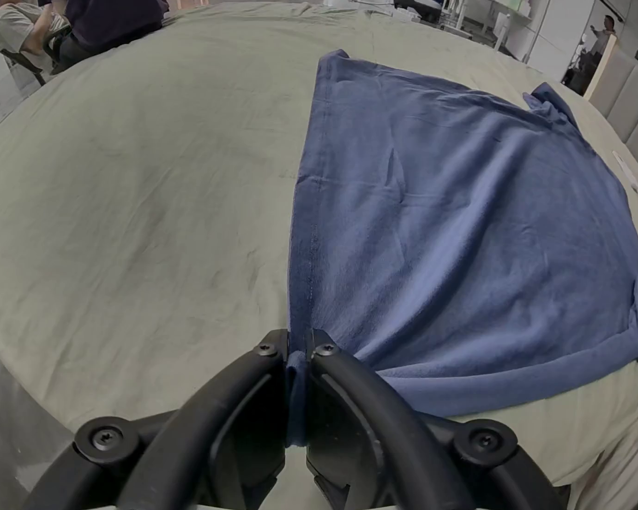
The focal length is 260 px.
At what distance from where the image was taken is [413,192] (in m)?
0.218

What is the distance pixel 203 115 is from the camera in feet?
0.837

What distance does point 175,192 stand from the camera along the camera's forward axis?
200 millimetres

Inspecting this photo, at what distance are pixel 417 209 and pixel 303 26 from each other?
1.820 ft

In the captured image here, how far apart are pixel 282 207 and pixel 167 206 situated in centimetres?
9.9

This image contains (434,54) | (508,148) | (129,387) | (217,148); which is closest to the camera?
(129,387)

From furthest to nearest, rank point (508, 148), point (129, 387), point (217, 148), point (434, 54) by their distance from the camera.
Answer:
point (434, 54) > point (508, 148) > point (217, 148) > point (129, 387)

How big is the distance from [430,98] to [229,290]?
361 mm

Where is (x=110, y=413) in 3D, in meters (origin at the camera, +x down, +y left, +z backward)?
(0.112, 0.131, -0.116)

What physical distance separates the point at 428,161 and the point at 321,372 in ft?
0.768

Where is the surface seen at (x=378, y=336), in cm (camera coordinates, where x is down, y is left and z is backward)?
(5.1, -3.7, -15.6)

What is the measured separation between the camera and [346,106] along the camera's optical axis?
0.909 ft

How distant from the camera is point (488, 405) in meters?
0.135

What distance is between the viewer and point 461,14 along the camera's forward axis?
2.374 meters

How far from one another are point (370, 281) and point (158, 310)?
0.478 feet

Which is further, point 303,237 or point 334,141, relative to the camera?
point 334,141

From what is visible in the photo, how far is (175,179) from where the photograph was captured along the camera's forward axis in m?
0.207

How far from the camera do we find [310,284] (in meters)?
0.171

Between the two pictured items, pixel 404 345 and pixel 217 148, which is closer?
pixel 404 345

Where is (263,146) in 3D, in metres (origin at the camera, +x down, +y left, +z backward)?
(-0.105, 0.053, -0.235)

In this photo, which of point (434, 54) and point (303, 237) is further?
point (434, 54)

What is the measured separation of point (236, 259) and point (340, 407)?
0.133m

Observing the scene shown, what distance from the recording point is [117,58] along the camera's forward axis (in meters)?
0.369
